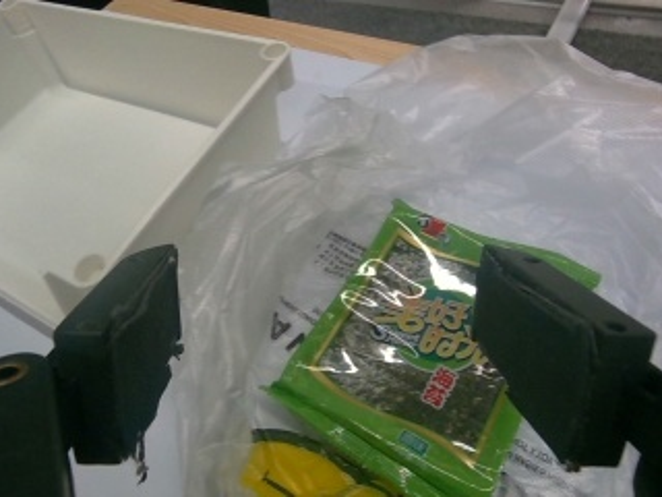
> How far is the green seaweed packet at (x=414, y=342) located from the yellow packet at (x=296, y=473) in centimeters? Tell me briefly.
Straight line: 8.6 centimetres.
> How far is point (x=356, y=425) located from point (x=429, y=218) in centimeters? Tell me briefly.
Straight line: 11.9 centimetres.
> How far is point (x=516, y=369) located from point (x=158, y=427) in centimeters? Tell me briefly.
Straight line: 21.4 centimetres.
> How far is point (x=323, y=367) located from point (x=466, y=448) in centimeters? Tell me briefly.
Straight line: 7.2 centimetres.
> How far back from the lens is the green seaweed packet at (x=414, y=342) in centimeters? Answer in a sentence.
It's 23.0 centimetres away.
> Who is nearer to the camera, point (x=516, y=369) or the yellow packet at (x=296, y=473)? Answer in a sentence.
I'd say point (x=516, y=369).
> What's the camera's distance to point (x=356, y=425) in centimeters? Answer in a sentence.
The depth is 20.8 centimetres.
